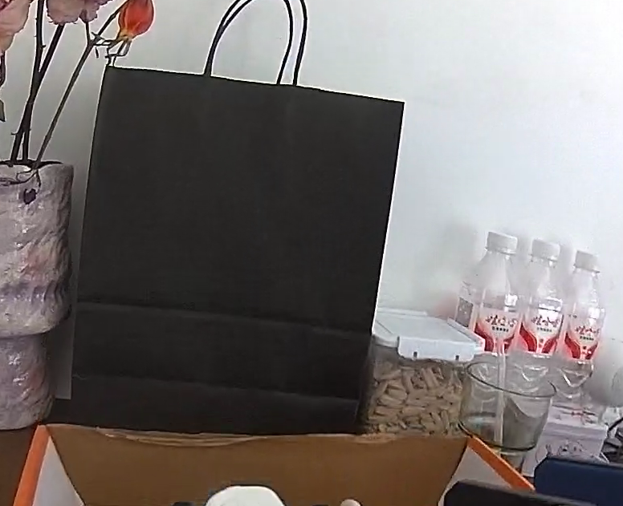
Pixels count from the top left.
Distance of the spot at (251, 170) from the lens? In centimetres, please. Looks like 49.4 cm.
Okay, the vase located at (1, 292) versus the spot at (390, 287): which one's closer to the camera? The closer one is the vase located at (1, 292).
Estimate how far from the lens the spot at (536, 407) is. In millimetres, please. 516 mm from the camera.
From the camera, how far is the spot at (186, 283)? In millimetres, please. It's roughly 493 mm from the lens.
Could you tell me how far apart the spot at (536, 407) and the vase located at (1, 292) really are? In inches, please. Roughly 19.1 in.
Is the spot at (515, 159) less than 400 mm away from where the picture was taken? No
